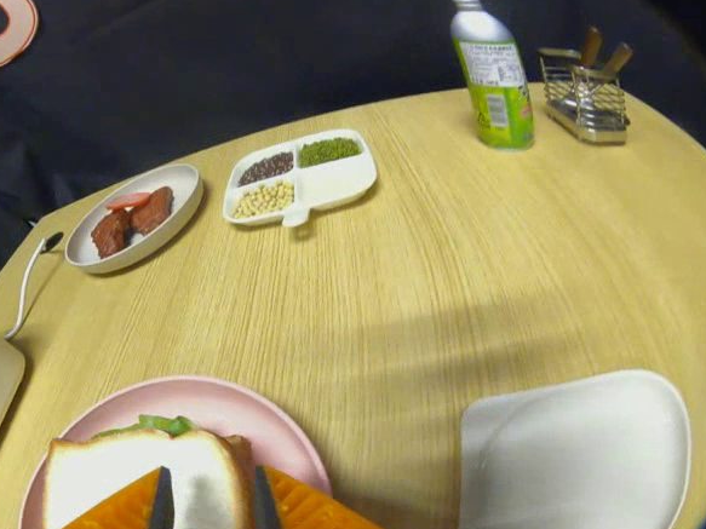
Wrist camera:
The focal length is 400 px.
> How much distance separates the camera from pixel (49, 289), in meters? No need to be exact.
0.40 meters
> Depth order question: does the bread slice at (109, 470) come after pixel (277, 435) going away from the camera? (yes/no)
no
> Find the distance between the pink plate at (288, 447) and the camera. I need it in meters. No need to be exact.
0.18 meters
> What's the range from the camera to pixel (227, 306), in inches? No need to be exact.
12 inches
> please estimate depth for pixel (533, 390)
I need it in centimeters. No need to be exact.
19 centimeters
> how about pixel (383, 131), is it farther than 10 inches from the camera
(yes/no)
yes
